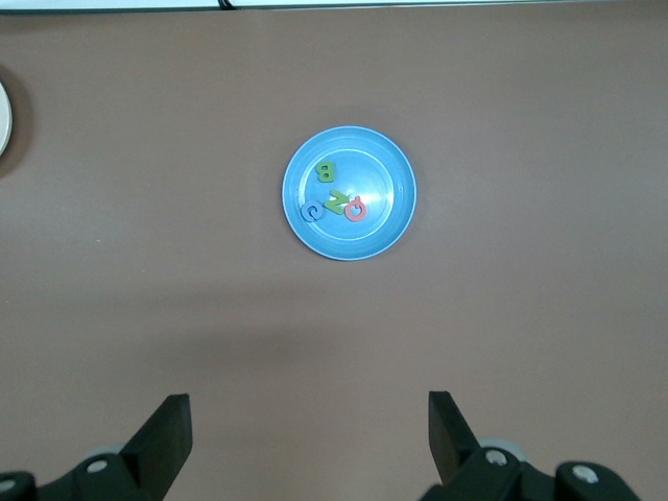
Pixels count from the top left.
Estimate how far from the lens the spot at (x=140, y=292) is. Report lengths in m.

approximately 0.625 m

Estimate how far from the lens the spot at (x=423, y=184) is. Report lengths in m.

approximately 0.622 m

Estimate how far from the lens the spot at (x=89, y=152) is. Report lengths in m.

approximately 0.615 m

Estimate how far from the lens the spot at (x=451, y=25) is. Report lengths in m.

approximately 0.612 m

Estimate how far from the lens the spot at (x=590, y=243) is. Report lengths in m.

approximately 0.627 m

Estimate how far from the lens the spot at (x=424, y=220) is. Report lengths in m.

approximately 0.624 m

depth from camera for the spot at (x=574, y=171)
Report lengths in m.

approximately 0.622 m

